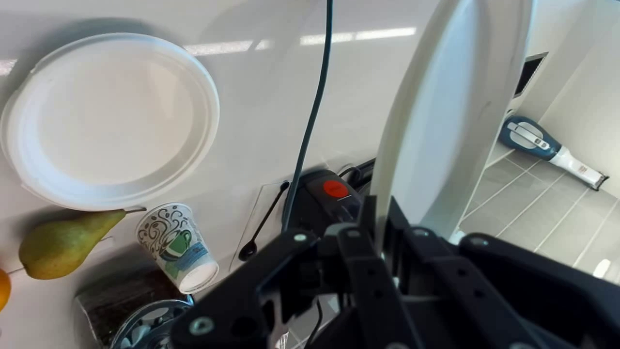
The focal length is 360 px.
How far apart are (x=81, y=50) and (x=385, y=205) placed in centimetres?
33.6

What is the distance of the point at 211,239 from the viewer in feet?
2.13

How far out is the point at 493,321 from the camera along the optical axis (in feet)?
0.25

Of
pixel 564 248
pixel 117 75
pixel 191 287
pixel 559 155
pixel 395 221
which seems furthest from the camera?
pixel 559 155

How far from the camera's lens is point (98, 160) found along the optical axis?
1.353 ft

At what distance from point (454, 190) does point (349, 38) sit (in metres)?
0.41

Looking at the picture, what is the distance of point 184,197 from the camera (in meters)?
0.54

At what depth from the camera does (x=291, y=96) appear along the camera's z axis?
559 mm

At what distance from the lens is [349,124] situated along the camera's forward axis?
28.35 inches

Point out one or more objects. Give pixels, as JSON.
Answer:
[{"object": "cable", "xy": [315, 106]}, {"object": "white plate", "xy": [440, 120]}]

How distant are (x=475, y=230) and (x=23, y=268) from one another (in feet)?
3.94

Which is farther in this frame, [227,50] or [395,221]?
[227,50]

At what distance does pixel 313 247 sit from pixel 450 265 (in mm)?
42

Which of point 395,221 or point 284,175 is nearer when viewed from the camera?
point 395,221

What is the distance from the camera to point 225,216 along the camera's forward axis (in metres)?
0.64

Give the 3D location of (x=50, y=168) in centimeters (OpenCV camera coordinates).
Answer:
(-28.1, -0.8, 38.2)

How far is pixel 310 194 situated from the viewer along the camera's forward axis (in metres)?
0.69

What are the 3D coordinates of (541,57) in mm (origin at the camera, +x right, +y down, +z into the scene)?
(819, -427, 1274)
